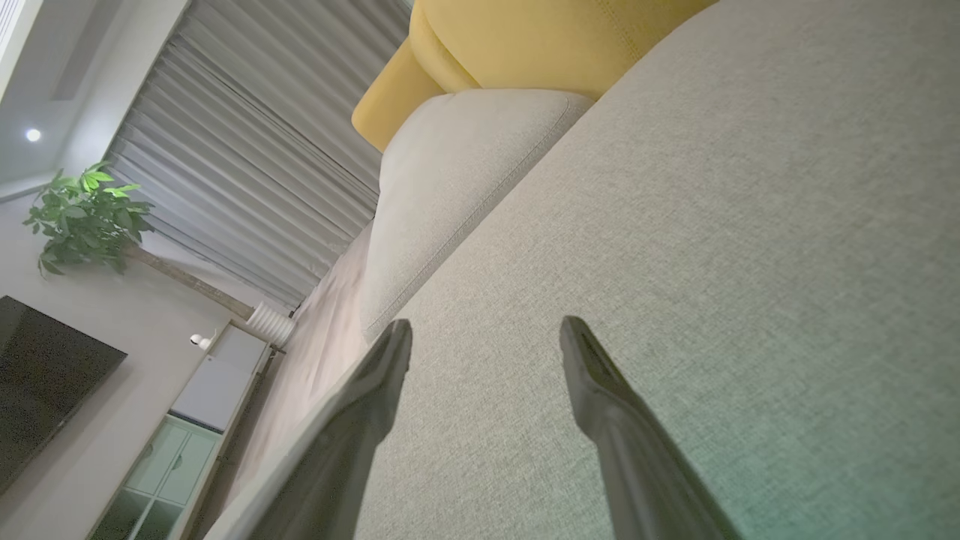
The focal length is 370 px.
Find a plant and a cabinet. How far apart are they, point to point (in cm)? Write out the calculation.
Plant: pixel (82, 217), depth ≈ 240.9 cm
Cabinet: pixel (196, 419), depth ≈ 209.2 cm
Gap in the image plane ≈ 166.6 cm
Depth gap = 240.9 − 209.2 = 31.7 cm
Distance = √(gap in the image plane² + depth gap²) = √(166.6² + 31.7²) = 169.6 cm
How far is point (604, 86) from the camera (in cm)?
56.7
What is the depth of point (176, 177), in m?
3.198
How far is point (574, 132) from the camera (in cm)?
38.1
